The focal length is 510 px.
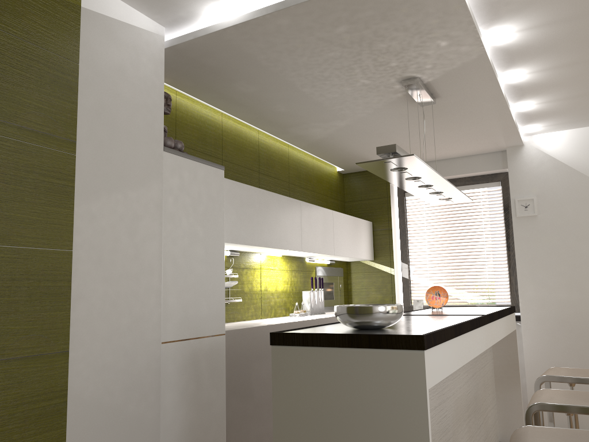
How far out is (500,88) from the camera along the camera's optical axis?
355 centimetres

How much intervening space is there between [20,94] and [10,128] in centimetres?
15

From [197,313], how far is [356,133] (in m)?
2.35

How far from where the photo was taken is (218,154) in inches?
154

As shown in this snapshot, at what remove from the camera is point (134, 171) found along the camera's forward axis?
98.7 inches

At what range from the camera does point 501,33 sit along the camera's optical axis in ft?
9.69

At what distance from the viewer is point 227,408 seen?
299 centimetres

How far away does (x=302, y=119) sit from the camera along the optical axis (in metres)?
4.09

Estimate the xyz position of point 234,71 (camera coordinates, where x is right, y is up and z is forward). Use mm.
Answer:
(-374, 928, 3170)

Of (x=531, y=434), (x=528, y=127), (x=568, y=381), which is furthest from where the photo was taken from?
(x=528, y=127)

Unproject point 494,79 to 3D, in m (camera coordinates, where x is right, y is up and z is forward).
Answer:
(1.33, 0.94, 3.39)

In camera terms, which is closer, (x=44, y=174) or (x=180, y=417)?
(x=44, y=174)

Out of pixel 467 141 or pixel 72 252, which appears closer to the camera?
pixel 72 252

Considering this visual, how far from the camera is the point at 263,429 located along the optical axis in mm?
3287

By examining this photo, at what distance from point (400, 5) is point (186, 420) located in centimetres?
236

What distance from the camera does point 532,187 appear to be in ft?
16.1

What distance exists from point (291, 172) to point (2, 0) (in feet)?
10.3

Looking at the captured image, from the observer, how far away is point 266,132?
4376 millimetres

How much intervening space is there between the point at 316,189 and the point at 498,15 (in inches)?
112

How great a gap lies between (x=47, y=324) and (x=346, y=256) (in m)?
3.38

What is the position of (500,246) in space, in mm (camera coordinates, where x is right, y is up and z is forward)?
(2134, -265, 5278)

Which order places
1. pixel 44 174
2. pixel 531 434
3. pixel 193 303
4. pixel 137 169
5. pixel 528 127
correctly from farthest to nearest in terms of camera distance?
pixel 528 127
pixel 193 303
pixel 137 169
pixel 44 174
pixel 531 434

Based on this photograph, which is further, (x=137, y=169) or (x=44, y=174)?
(x=137, y=169)
